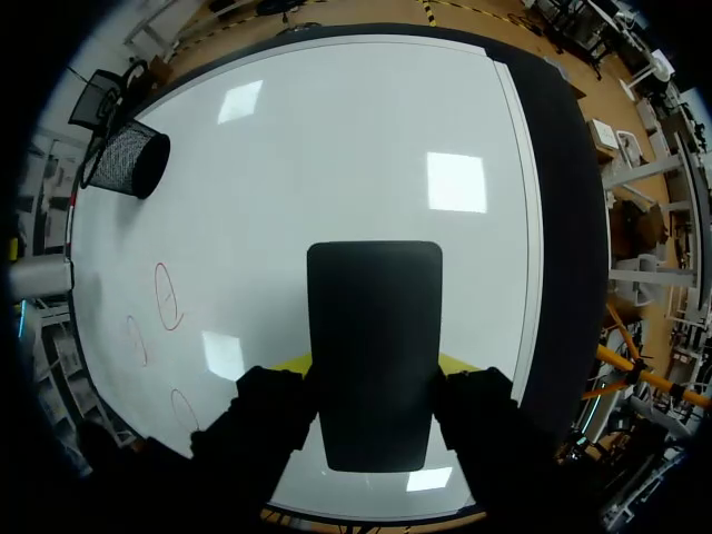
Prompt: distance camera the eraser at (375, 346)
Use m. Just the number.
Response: 0.083

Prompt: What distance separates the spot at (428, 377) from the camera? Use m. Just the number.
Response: 0.085

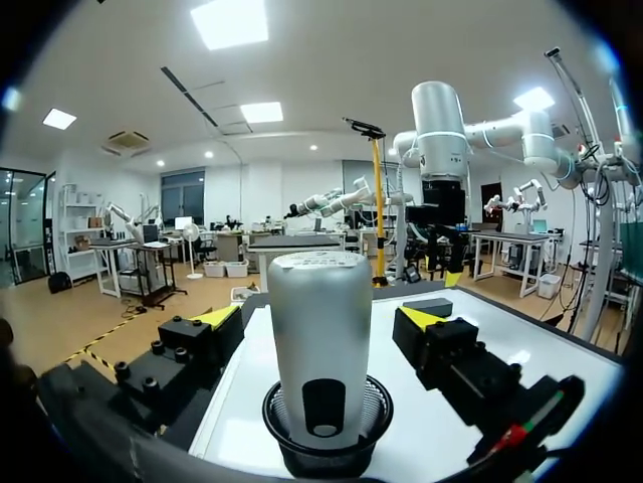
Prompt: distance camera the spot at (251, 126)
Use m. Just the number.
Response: 3.186

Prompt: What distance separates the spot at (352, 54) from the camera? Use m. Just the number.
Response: 1.540

